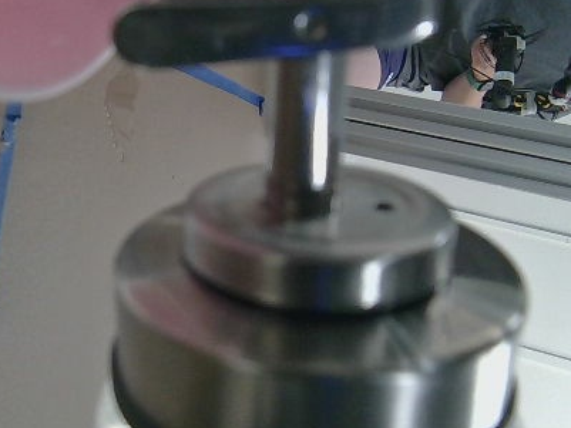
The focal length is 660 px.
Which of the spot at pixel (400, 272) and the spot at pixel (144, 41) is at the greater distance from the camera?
the spot at pixel (400, 272)
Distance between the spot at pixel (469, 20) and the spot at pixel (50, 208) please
56.0 inches
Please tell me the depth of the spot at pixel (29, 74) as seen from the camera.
3.3 inches
